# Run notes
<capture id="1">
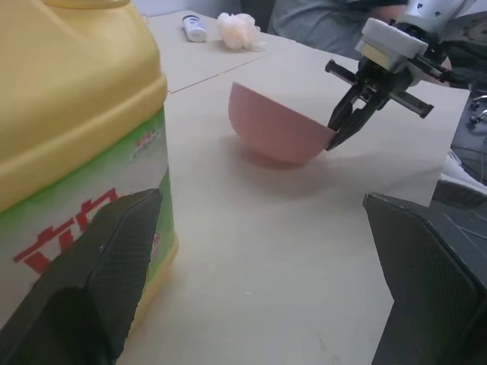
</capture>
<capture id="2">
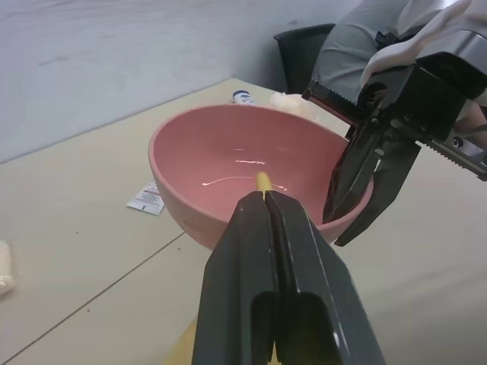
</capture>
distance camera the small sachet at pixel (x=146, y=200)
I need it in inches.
16.6 inches
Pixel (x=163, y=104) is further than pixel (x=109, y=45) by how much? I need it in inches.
4.4 inches
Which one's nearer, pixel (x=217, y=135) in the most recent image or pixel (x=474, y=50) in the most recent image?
Pixel (x=474, y=50) in the most recent image
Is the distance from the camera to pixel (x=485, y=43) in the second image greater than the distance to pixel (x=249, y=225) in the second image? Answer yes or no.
Yes
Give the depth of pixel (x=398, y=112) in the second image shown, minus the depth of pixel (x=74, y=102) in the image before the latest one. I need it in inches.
2.3 inches
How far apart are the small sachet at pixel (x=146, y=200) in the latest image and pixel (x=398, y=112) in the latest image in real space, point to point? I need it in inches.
13.8 inches
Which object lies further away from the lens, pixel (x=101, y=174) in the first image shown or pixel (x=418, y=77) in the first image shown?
Pixel (x=418, y=77) in the first image shown
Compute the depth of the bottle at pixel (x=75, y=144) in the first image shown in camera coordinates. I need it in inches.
3.7 inches
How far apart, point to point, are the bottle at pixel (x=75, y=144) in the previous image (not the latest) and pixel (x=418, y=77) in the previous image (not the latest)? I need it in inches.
12.0 inches
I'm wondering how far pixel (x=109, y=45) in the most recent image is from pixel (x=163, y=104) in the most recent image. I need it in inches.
6.6 inches
